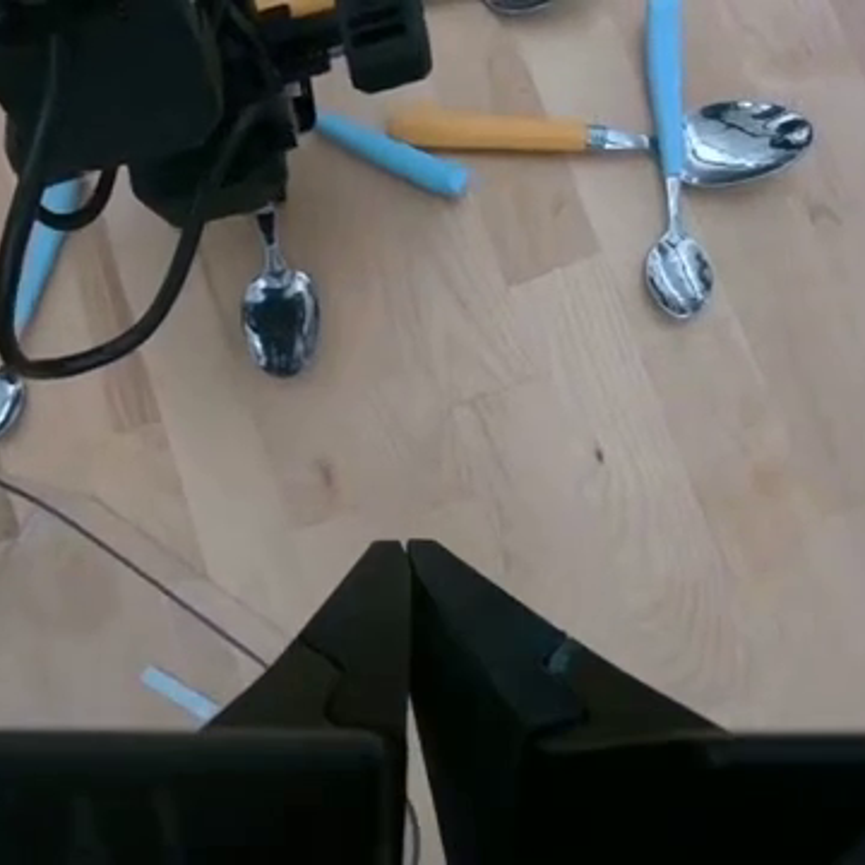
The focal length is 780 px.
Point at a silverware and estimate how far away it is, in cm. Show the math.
Location: (282, 313)
Edge pixels: (246, 291), (313, 291)
Size in the image = 313 - 246 = 67 px
Actual size: about 3.3 cm
Depth = focal length * actual size / size in the image = 780 * 3.3 / 67 = 38.4 cm
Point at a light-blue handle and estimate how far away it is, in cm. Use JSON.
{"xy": [431, 171], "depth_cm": 38.3}
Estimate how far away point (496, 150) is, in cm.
38.6
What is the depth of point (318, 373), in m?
0.39
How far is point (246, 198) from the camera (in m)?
0.30
